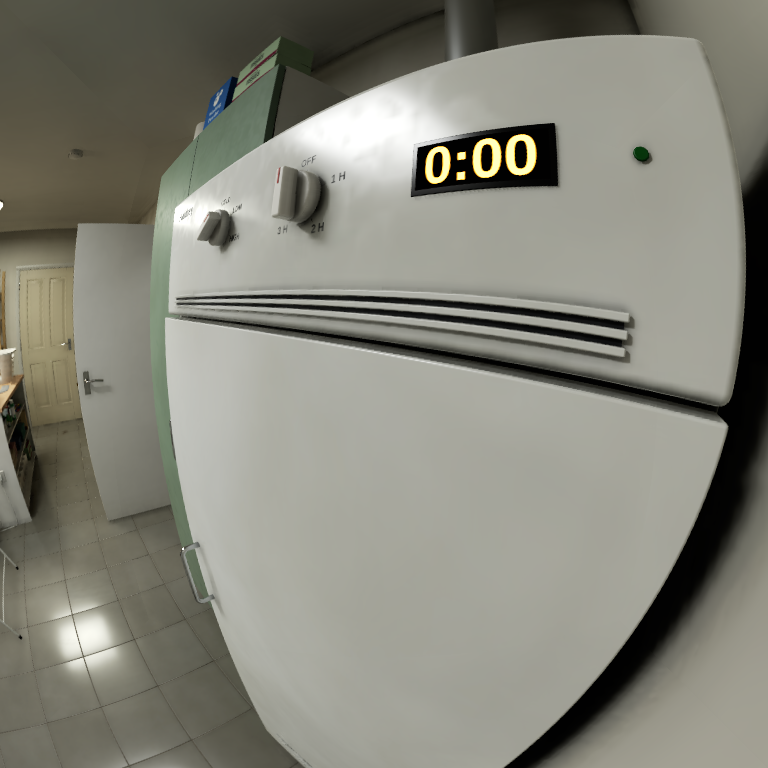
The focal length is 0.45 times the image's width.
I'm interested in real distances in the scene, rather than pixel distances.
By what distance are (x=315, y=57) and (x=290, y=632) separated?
5.527ft

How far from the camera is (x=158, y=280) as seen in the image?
3.346ft

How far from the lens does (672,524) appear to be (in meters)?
0.097

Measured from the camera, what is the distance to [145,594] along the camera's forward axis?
132.0 centimetres

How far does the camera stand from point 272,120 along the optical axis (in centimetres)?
51.6

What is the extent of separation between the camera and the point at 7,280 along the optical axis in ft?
7.454

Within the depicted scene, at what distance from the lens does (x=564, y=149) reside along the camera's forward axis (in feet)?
0.360

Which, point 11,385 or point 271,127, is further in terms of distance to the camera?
point 11,385

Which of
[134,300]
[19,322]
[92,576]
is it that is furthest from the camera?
[19,322]

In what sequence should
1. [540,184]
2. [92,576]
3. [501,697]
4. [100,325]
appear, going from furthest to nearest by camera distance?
[100,325] > [92,576] > [501,697] > [540,184]

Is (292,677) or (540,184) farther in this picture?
(292,677)

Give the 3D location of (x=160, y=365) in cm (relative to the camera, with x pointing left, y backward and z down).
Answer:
(80.3, -107.3, -6.6)

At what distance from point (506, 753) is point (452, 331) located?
328mm

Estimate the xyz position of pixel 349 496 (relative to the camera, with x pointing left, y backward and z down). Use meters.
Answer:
(0.022, -0.216, 0.073)

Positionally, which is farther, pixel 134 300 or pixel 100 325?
pixel 134 300

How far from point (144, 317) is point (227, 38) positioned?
66.79 inches

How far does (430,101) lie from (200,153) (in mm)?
933

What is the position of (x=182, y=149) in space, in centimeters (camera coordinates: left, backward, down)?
(129.5, -161.7, -150.7)

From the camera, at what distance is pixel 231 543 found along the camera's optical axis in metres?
0.386

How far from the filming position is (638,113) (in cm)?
8.4

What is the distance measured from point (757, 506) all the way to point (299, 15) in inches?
57.85

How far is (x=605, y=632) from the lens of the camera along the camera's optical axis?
114 mm

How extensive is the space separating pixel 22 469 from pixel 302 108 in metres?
3.361
